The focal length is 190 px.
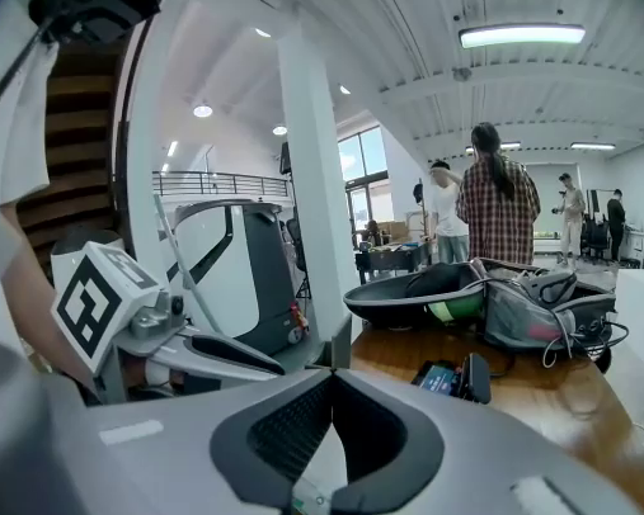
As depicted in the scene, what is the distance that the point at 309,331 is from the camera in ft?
4.801

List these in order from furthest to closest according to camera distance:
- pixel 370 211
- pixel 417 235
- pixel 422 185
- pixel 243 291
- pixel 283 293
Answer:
pixel 370 211 → pixel 417 235 → pixel 422 185 → pixel 283 293 → pixel 243 291

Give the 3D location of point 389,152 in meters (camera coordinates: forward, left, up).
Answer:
(5.184, -1.943, 3.139)

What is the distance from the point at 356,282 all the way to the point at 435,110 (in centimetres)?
320.7

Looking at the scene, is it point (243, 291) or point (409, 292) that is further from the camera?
point (243, 291)

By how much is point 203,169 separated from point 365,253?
622.0cm

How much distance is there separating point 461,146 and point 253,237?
4.821 m

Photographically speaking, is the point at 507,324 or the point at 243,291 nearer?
the point at 507,324

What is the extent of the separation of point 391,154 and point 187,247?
5.838 metres

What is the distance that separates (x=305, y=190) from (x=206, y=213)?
0.577 metres

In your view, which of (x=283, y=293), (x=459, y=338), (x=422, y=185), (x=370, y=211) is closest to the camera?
(x=459, y=338)

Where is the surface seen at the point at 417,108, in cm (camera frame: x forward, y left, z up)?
(241.8, -143.0, 236.4)

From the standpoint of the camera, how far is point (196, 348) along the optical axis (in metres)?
0.153

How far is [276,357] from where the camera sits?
3.677ft

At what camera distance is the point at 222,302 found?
101.1 cm

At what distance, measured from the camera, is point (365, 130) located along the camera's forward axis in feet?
18.407

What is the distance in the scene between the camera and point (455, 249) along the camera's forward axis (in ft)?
6.200

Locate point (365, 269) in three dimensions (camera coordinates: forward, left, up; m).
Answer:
(1.625, -0.373, -0.102)

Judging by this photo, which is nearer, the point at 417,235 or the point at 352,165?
the point at 417,235

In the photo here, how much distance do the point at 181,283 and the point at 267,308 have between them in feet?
2.622

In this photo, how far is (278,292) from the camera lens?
49.00 inches

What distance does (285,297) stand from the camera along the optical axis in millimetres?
1271

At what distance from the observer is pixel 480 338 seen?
0.360 m
